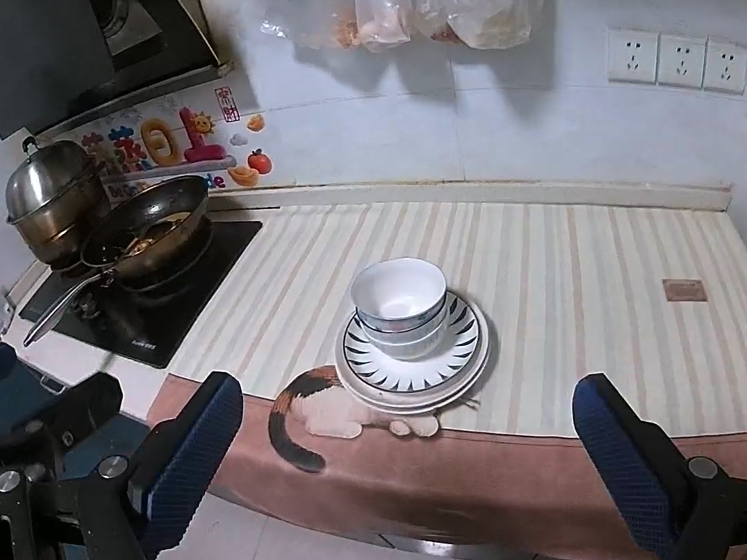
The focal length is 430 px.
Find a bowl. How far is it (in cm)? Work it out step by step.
Pixel: (399, 294)
Edge pixels: (354, 305), (446, 285)
Apparent span = sqrt((446 - 354)**2 + (305 - 285)**2) = 94 px
Physical span ~ 11.3 cm
Depth = focal length * physical span / apparent span = 430 * 11.3 / 94 = 51.7 cm
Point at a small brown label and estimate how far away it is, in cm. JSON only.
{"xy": [678, 291], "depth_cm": 57.2}
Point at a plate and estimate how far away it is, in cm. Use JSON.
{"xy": [391, 375], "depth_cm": 52.6}
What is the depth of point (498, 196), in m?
0.801
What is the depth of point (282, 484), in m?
0.506
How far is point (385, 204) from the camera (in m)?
0.864
